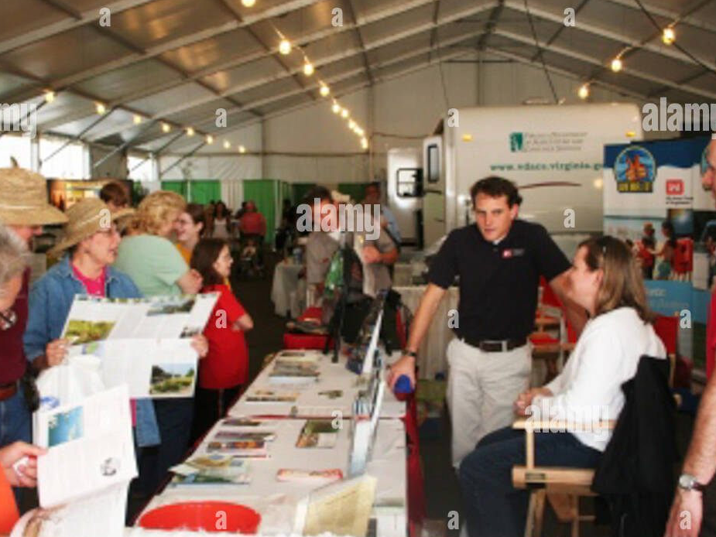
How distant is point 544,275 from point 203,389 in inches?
66.4

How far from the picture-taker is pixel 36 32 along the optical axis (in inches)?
414

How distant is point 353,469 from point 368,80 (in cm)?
2162

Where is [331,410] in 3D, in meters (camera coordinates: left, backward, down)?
(0.10, -3.25, 0.56)

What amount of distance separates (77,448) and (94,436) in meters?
0.04

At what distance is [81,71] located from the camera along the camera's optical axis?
43.5ft

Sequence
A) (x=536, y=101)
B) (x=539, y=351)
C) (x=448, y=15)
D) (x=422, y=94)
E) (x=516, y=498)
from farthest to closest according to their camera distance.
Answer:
(x=422, y=94)
(x=448, y=15)
(x=536, y=101)
(x=539, y=351)
(x=516, y=498)

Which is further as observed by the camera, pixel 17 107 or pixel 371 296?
pixel 17 107

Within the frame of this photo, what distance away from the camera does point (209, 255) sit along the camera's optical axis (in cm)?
400

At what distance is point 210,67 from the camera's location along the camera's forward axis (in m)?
15.5

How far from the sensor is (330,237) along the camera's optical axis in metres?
5.90

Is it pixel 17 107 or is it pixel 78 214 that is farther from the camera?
pixel 17 107

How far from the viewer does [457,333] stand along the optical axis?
3.80 m

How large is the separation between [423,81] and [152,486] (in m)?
21.1

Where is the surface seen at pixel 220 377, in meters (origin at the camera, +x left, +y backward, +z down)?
(0.66, -3.91, 0.52)

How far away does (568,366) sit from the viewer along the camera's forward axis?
10.2ft

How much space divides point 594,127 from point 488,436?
5337 mm

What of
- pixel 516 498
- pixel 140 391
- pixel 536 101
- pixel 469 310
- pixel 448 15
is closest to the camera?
pixel 140 391

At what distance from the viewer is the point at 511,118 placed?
26.4 feet

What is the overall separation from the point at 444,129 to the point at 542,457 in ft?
19.2

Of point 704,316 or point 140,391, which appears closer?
point 140,391

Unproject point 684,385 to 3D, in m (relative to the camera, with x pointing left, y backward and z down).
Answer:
(-2.31, -5.90, 0.83)

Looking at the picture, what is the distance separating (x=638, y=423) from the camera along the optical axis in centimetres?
263
